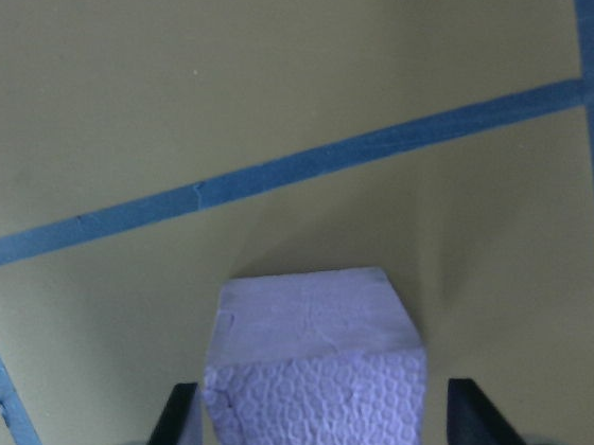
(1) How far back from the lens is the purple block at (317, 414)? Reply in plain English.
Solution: Estimated at 12.7 cm.
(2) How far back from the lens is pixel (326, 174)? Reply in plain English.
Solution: Estimated at 17.4 cm.
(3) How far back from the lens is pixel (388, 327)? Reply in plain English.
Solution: Estimated at 13.6 cm.
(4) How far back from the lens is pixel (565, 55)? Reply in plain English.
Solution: Estimated at 16.6 cm.
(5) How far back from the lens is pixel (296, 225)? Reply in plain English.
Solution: Estimated at 17.9 cm.
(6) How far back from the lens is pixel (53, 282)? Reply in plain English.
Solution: Estimated at 18.1 cm.
